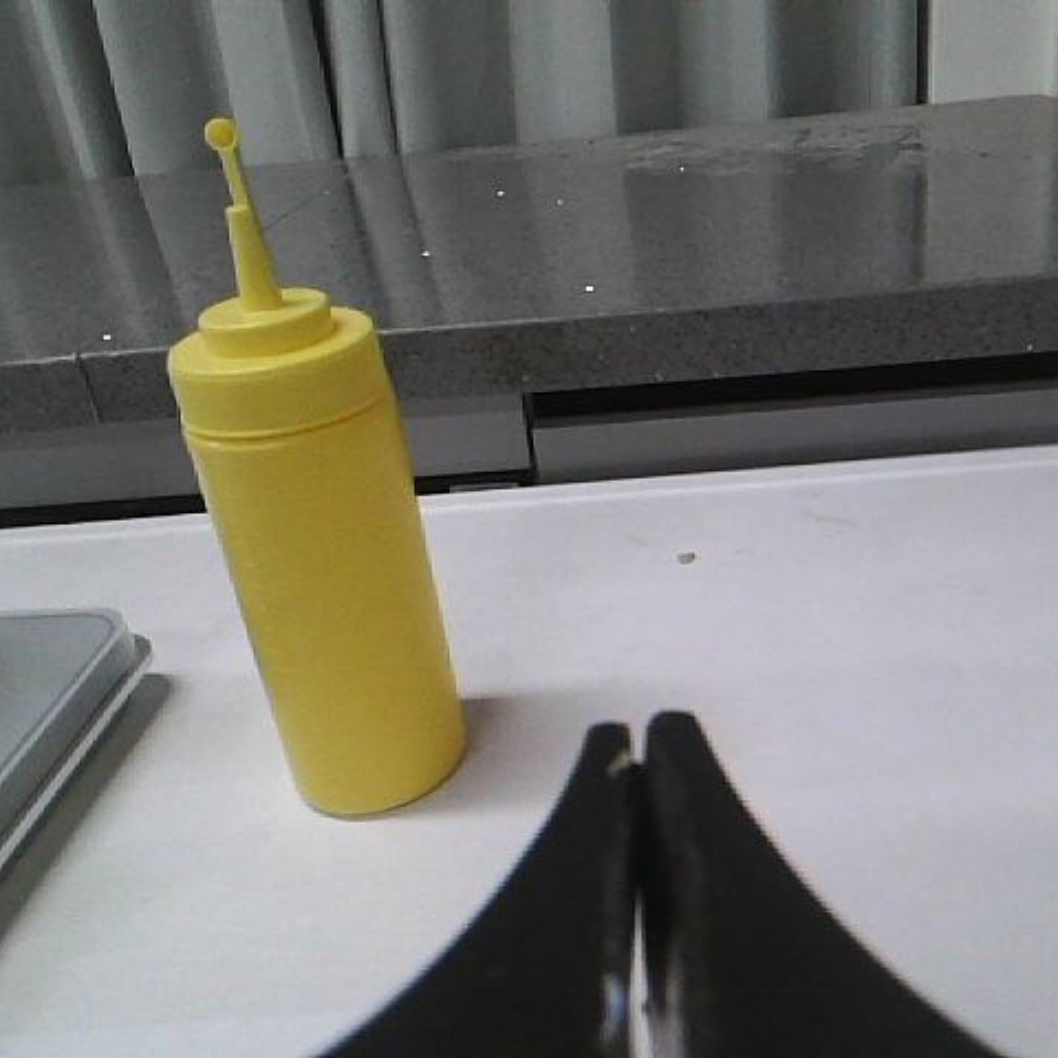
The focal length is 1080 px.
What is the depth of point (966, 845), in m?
0.333
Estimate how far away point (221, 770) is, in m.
0.397
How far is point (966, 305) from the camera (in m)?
0.534
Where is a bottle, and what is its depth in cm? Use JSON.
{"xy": [292, 428], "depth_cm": 30.6}
